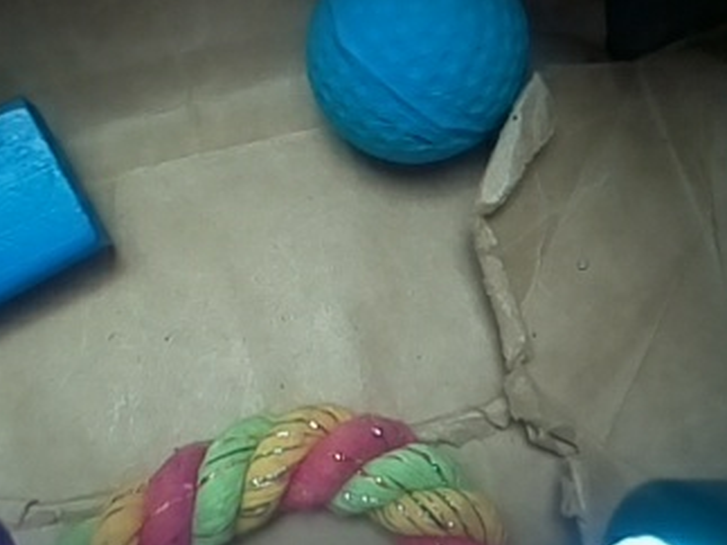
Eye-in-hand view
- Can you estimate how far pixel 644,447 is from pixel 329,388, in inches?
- about 2.4 inches
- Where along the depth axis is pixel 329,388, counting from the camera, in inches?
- about 5.4 inches
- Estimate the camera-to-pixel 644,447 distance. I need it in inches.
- about 5.6 inches
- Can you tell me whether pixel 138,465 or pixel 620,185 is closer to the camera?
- pixel 138,465
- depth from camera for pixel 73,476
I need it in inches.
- about 5.0 inches
